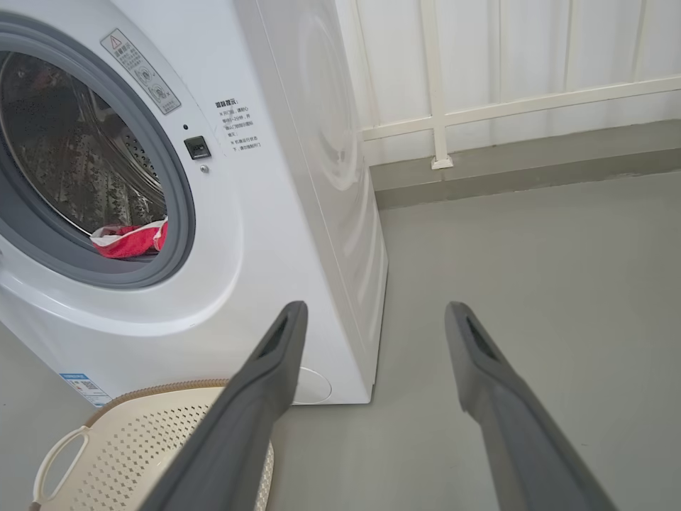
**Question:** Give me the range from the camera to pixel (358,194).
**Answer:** 63.7 cm

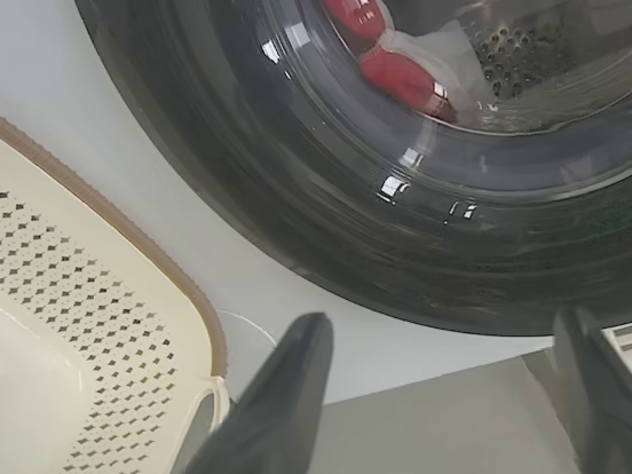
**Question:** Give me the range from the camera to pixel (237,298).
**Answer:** 53.3 cm

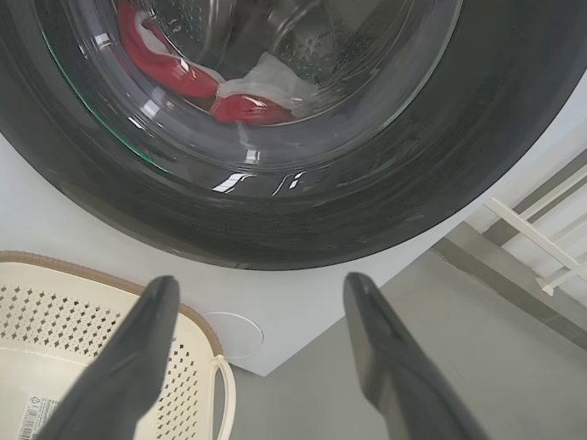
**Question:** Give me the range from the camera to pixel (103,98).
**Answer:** 35.4 cm

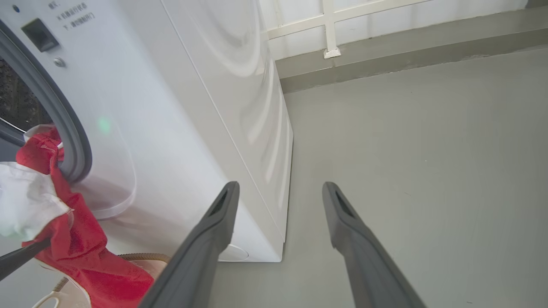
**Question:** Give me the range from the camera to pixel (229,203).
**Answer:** 8.4 cm

